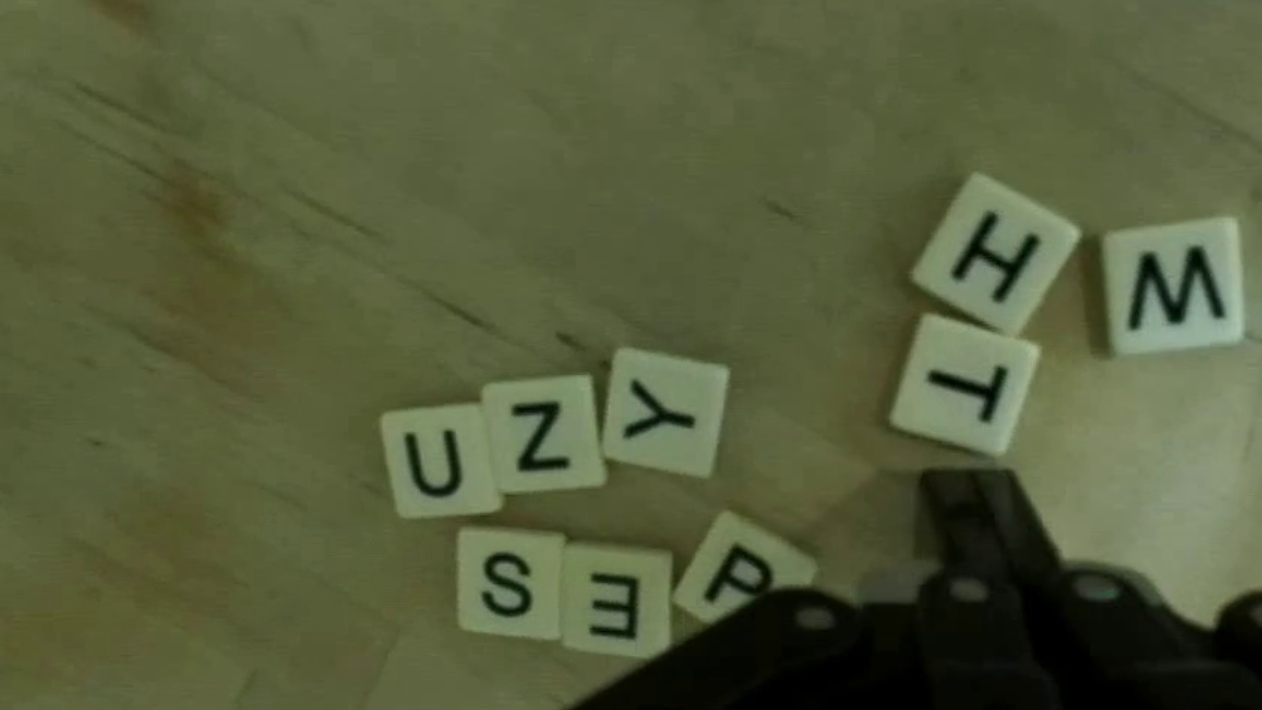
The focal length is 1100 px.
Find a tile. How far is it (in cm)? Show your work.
Pixel: (998, 251)
Opposite edges: (963, 311), (1028, 199)
Apparent size = √((1028 - 963)² + (311 - 199)²) = 129 px
True size ≈ 1.9 cm
Depth = focal length · true size / apparent size = 1100 · 1.9 / 129 = 16.2 cm
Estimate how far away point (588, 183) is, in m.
0.176
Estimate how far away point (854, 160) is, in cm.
16.9
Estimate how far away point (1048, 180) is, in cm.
16.5
